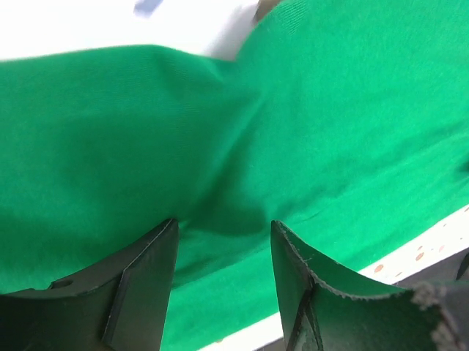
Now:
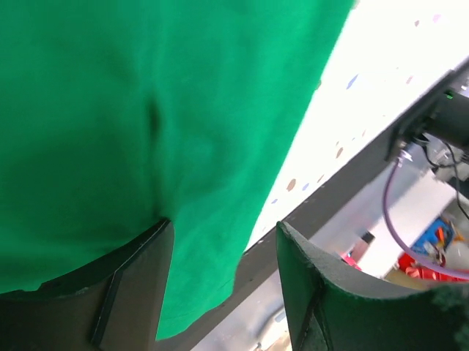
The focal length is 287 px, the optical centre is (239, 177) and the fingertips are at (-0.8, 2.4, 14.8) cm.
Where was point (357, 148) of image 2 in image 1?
[433, 260]
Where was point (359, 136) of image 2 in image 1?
[437, 249]
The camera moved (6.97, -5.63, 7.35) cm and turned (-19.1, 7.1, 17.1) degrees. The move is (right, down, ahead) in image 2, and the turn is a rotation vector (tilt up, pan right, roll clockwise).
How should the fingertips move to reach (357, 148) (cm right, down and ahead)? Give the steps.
Match in image 1: (433, 260)
Lens distortion: small
Without the rotation = (433, 260) rotated by (19.1, -7.1, -17.1) degrees = (385, 111)
Disparity in y = 111 - 148 = -37 px
Pixels from centre = 111 - 177 = -66 px
Depth = (focal length * move down - pixels from centre * move ahead) / disparity = (287 * (-5.63) - (-66) * 7.35) / (-37) = (-1615.81 - (-485.1)) / (-37) = -1130.71 / (-37) = 30.6 cm
Right of the camera: about 12.7 cm
Down from the camera: about -3.2 cm
Offset = (right, down, depth) - fingertips = (12.7, -3.2, 30.6) - (-0.8, 2.4, 14.8) = (13.5, -5.6, 15.8) cm
Would closing now pinch that exact spot? no
